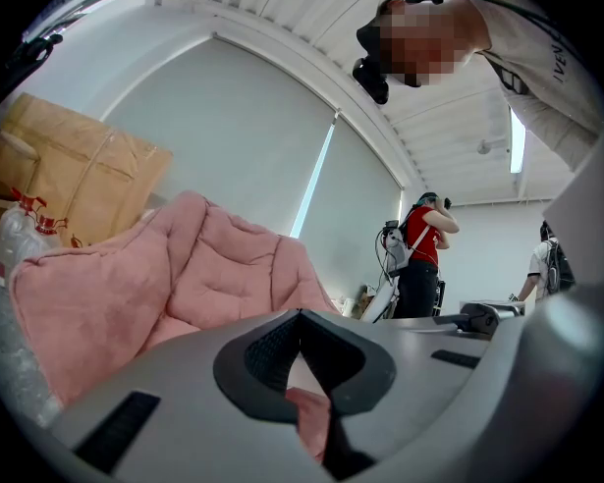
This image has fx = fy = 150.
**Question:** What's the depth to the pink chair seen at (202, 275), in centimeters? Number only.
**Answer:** 43.1

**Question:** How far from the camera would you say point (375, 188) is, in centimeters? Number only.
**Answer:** 173.7

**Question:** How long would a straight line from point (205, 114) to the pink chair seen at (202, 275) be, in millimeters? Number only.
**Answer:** 1083

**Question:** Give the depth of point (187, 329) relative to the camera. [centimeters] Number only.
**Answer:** 27.9

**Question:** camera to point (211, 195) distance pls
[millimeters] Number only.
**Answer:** 792

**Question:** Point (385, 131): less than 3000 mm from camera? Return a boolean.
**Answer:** True

